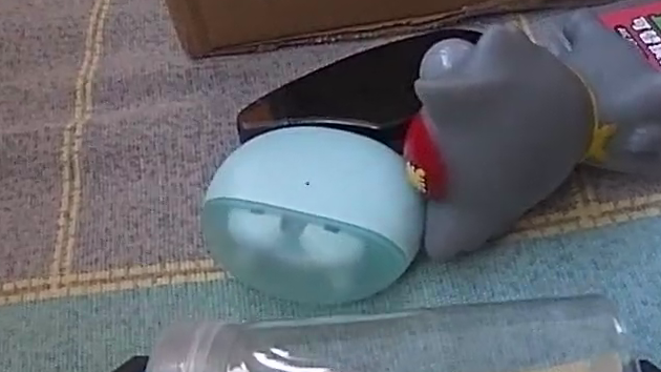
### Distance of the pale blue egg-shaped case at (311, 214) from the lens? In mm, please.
Close to 196 mm.

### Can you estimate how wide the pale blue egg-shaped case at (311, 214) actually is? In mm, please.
Somewhere near 58 mm.

